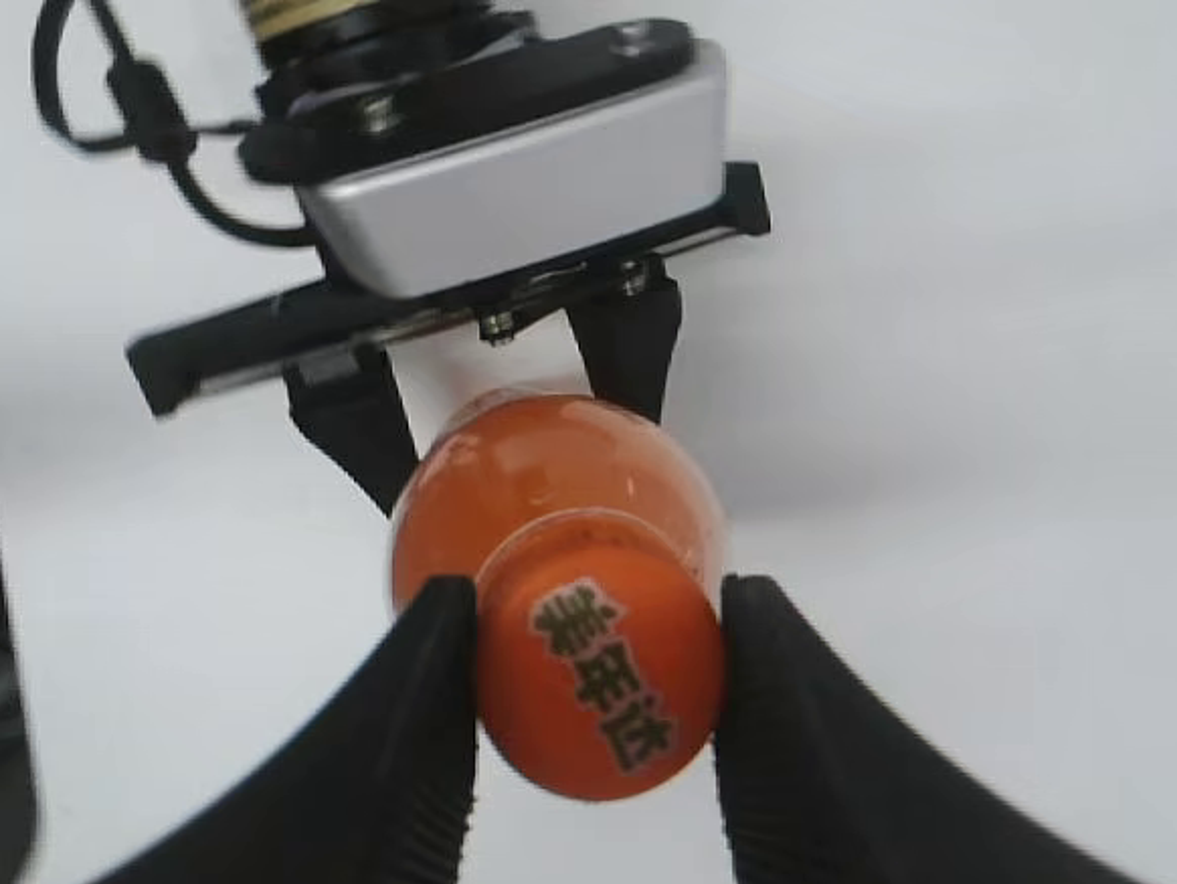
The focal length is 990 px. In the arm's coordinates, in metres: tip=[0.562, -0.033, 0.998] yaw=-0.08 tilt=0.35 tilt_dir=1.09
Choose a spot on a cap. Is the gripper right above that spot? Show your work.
Cap: pixel (601, 686)
Where the gripper would land: (601, 656)
Error right in the image: about -0.002 m
Error up in the image: about 0.001 m
Image right, in the arm's axes = (cos(yaw), sin(yaw)) = (cos(-0.08), sin(-0.08)) = (0.997, -0.080)
Image up, in the arm's axes = (-sin(yaw), cos(yaw)) = (0.080, 0.997)
Move = error right * image right + error up * image up = -0.002 * (0.997, -0.080) + 0.001 * (0.080, 0.997) = (-0.002, 0.001) m
Goal = tip + move = (0.562, -0.033) + (-0.002, 0.001) = (0.560, -0.032) m
Distance to move = sqrt((-0.002)^2 + 0.001^2) = 0.002 m
Lined up (within 0.02 m)? 0.002 < 0.02, so yes
